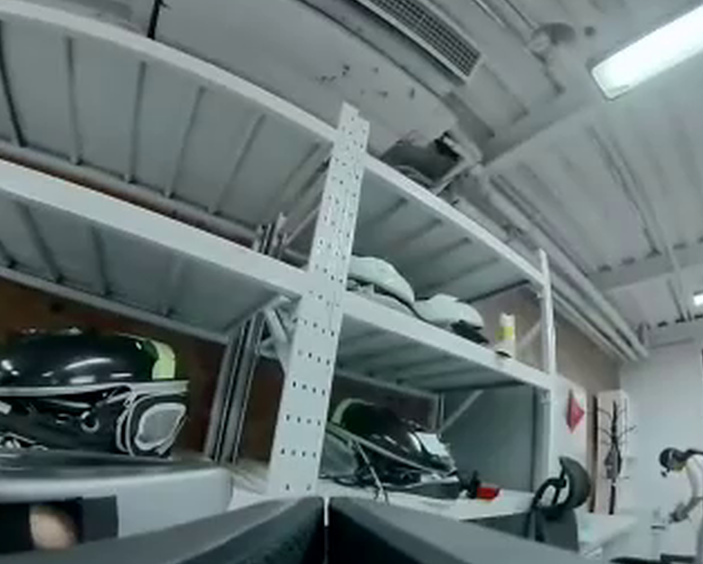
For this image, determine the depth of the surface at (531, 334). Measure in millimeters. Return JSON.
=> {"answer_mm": 1276}
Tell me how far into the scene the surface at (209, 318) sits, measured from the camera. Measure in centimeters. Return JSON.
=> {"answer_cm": 98.1}
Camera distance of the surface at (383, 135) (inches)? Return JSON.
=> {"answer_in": 64.9}
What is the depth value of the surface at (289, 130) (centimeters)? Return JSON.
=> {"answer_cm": 86.4}
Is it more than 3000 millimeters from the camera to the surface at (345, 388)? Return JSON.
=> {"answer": false}
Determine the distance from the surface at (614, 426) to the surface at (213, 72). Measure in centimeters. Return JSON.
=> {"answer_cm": 381.7}
